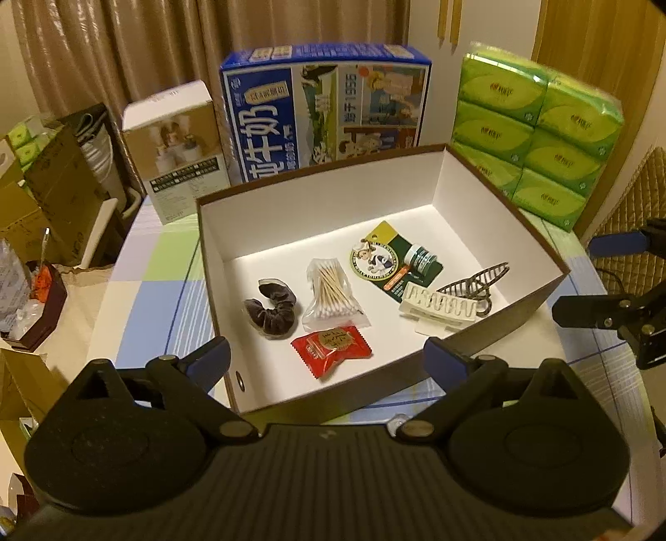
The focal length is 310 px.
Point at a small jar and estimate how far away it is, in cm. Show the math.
Position in the image: (422, 261)
Endpoints: (413, 270), (426, 249)
Apparent size = √((426 - 413)² + (270 - 249)²) = 25 px
Actual size ≈ 3.2 cm
Depth = focal length × actual size / apparent size = 310 × 3.2 / 25 = 39.7 cm
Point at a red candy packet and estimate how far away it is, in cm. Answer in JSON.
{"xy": [331, 350], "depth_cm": 30.0}
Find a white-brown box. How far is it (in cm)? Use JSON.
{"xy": [175, 150], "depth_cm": 37.8}
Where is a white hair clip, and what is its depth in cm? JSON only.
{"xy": [439, 310], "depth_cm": 31.1}
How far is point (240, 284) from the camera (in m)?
0.39
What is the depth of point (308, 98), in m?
0.37
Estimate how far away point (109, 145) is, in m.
1.06
